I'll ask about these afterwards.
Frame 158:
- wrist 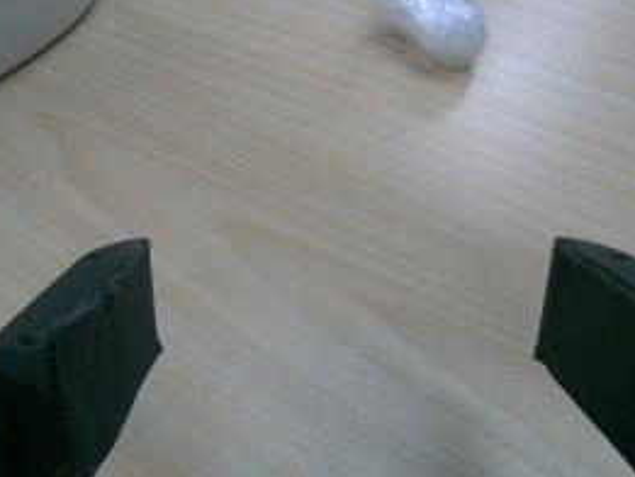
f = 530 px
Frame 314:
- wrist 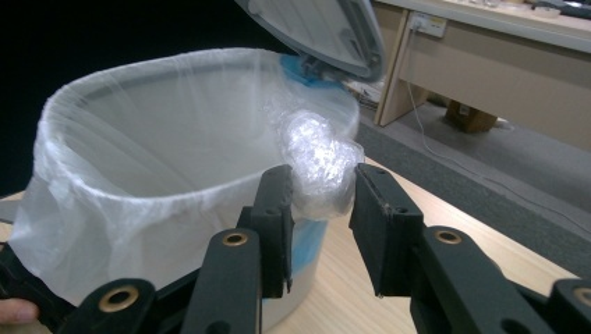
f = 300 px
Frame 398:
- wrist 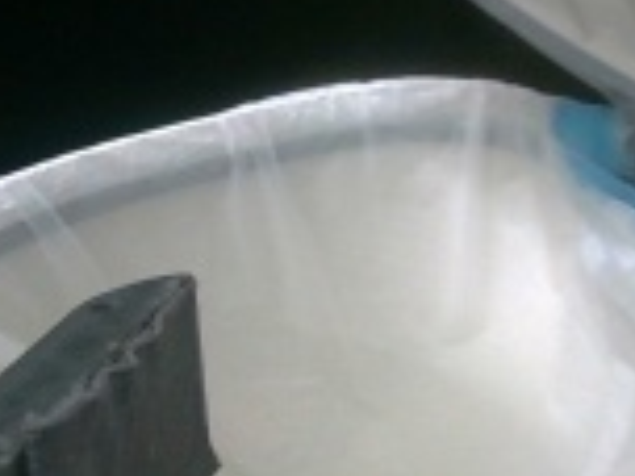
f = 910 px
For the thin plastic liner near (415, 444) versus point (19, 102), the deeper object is point (19, 102).
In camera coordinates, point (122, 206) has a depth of 273 mm.
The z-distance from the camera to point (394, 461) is 350 mm.
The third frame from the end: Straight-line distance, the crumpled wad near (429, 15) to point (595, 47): 74 mm.
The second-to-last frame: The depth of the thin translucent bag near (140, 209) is 144 mm.
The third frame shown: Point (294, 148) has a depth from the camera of 288 mm.
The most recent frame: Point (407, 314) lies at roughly 324 mm from the camera.
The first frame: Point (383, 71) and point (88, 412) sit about 170 mm from each other.
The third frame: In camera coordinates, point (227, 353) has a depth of 313 mm.
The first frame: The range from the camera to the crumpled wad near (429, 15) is 196 mm.
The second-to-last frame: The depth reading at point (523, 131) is 1871 mm.
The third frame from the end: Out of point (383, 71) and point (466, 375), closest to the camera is point (466, 375).
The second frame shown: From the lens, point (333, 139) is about 122 mm away.
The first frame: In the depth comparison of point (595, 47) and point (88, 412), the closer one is point (88, 412).
